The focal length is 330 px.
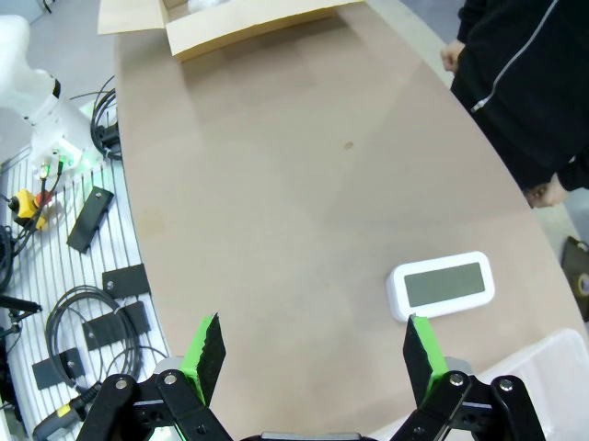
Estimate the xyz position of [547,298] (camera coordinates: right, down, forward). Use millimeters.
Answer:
(395, 110, 408)

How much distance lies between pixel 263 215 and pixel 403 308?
0.758ft

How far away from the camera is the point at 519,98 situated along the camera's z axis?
17.70 inches

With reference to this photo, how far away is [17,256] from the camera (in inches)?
25.09

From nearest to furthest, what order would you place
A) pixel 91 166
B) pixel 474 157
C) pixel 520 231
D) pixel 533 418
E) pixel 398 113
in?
pixel 533 418, pixel 520 231, pixel 474 157, pixel 398 113, pixel 91 166

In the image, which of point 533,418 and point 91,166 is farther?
point 91,166

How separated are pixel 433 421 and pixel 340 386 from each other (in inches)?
14.01

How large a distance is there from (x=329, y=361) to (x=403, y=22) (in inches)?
86.81

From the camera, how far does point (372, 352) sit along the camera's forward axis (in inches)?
15.94

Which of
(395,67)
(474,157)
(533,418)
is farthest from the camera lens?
(395,67)

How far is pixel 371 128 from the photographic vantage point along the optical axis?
51.7cm

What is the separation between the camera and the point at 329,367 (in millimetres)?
401

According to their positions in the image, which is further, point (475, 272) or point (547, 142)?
point (547, 142)

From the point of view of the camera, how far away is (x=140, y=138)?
540 millimetres

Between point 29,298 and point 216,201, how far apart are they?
56.1 cm

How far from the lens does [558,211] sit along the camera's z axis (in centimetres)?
138.4

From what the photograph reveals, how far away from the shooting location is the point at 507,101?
1.561ft

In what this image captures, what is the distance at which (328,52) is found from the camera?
58.3 centimetres

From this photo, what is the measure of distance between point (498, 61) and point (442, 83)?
0.123 meters

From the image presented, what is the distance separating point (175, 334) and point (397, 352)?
301 millimetres

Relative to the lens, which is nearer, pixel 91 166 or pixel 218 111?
pixel 218 111

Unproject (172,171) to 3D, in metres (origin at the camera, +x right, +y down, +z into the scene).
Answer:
(-0.199, -0.092, 0.511)

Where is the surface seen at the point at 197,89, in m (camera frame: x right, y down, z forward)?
(-0.183, -0.259, 0.569)
